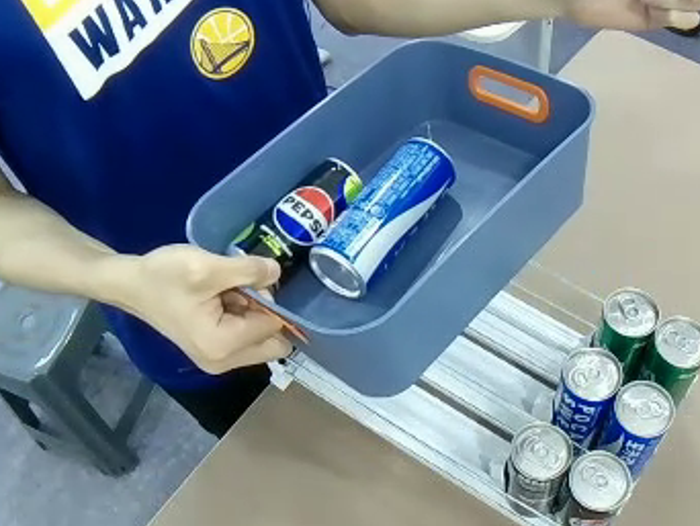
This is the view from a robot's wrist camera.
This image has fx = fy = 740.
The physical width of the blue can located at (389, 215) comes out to 4.4 cm.
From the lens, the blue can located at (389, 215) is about 53.0 cm away.
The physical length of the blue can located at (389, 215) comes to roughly 13.9 cm.
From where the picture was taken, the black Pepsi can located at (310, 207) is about 53.9 cm away.
